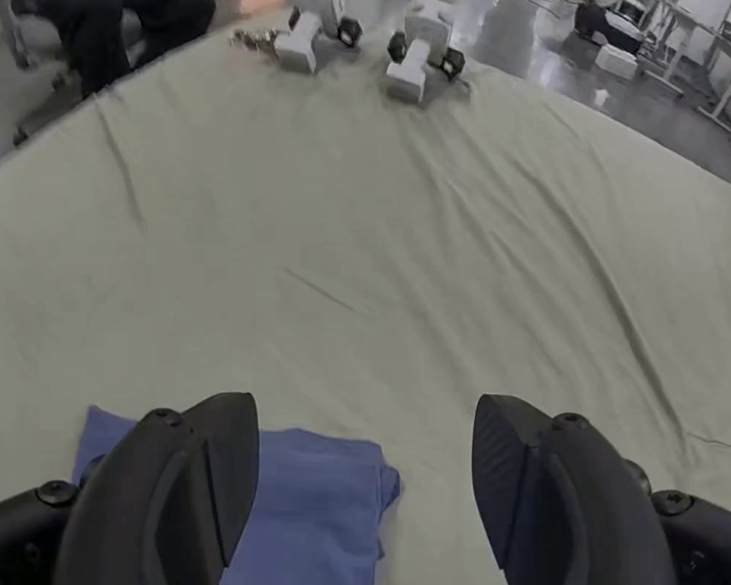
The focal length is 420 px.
depth to point (342, 497):
0.295 m
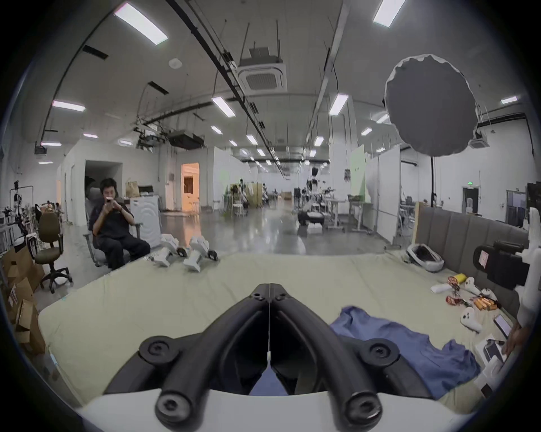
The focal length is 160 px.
depth to point (376, 181):
3.085 m
